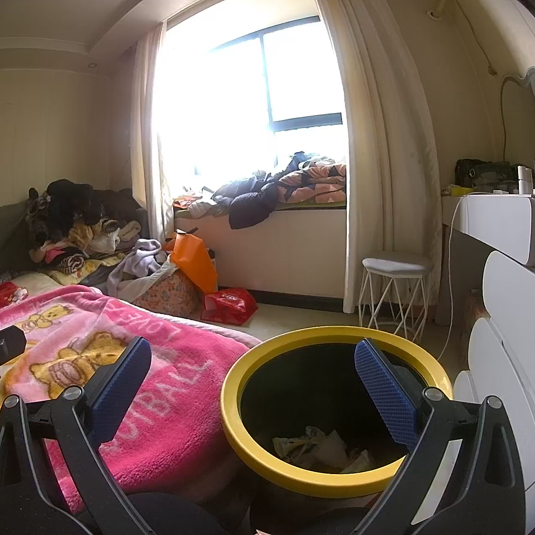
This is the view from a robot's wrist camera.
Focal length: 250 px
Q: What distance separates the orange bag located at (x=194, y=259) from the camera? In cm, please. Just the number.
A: 161.3
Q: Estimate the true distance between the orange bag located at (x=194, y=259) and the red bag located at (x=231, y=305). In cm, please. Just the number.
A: 38.0
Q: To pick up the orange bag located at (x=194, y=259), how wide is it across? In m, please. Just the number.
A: 0.224
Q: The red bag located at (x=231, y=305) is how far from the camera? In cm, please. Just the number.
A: 156.4
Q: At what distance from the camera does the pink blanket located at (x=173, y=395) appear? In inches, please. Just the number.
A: 11.2
